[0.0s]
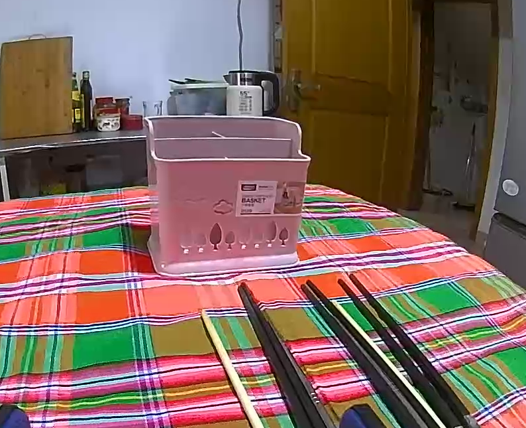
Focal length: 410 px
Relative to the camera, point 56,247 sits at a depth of 40cm.
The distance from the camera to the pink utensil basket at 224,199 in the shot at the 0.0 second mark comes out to 37cm.
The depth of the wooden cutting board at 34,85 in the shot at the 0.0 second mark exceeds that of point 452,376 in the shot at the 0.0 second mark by 120cm.
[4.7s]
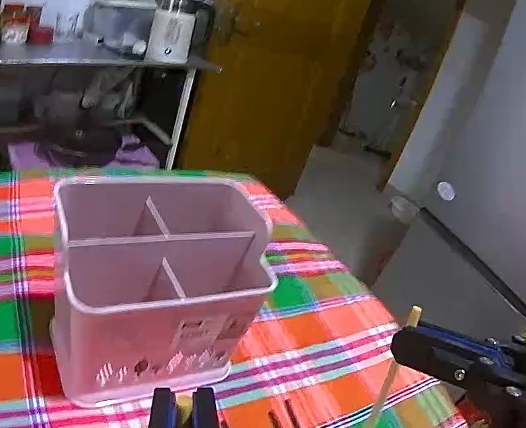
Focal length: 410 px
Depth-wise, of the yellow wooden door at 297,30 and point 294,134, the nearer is the yellow wooden door at 297,30.
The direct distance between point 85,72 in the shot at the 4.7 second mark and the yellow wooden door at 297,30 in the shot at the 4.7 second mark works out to 92cm.
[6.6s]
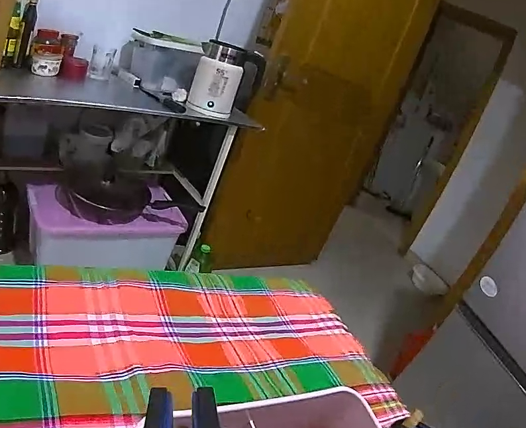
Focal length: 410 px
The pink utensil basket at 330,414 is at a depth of 23cm.
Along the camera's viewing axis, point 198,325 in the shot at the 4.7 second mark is 27cm out.
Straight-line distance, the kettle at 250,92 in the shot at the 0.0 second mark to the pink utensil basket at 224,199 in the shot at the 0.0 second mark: 124cm.
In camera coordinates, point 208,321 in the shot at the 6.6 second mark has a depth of 45cm.
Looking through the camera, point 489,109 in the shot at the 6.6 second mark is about 256cm away.
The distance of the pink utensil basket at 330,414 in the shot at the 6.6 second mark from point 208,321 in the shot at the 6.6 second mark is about 25cm.
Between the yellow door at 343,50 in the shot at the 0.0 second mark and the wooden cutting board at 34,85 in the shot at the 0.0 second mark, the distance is 137cm.
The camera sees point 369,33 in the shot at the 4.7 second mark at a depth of 325cm.
